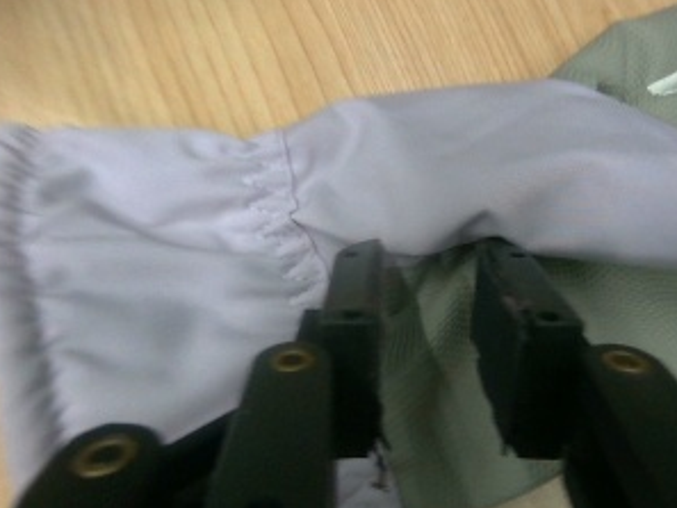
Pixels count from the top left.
**Range to the surface at (x=475, y=479)? (in millimeters) A rough figure will do.**
104 millimeters.

**For my depth test, please say which of the surface at (x=634, y=99) and the surface at (x=589, y=37) is the farther object.**
The surface at (x=589, y=37).

**Depth check: is the surface at (x=142, y=254) in front of the surface at (x=370, y=351) from the camera's point of view? Answer yes or no.**
No.

